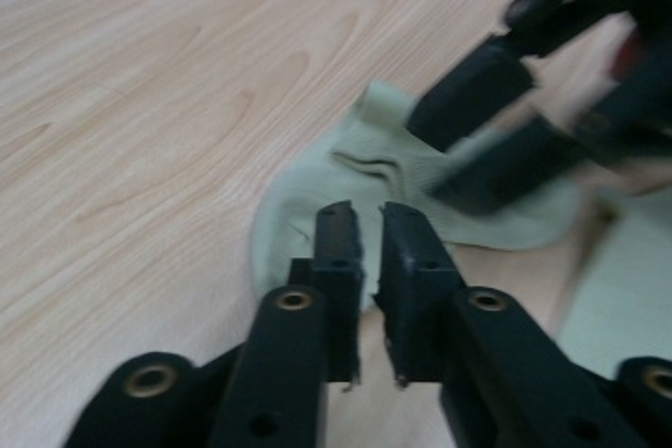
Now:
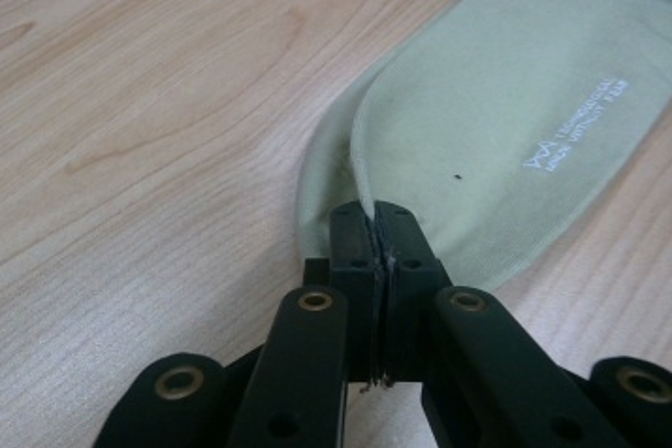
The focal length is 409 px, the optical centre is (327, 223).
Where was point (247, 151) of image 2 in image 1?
[215, 190]
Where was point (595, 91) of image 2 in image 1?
hidden
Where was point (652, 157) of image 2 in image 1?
hidden
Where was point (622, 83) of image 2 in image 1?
hidden
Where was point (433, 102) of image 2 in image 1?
[352, 138]
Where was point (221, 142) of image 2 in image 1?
[195, 186]
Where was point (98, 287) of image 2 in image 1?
[105, 299]
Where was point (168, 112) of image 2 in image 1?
[154, 170]
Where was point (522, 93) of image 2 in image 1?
hidden
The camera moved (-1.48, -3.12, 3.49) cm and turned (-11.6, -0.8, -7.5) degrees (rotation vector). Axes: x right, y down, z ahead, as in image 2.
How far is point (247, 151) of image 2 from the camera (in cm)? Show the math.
In image 1: (215, 190)
Lens distortion: small
Corrected for the turn = (215, 190) rotated by (11.6, 0.8, 7.5) degrees = (228, 90)
Shift in y = 90 - 151 = -61 px
Pixels from centre = 90 - 223 = -133 px
Depth = (focal length * move down - pixels from centre * move ahead) / shift = (409 * (-3.12) - (-133) * 3.49) / (-61) = (-1276.08 - (-464.17)) / (-61) = -811.91 / (-61) = 13.3 cm
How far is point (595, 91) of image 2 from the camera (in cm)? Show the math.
In image 1: hidden, so can't triangulate
Depth by eye: about 13.4 cm
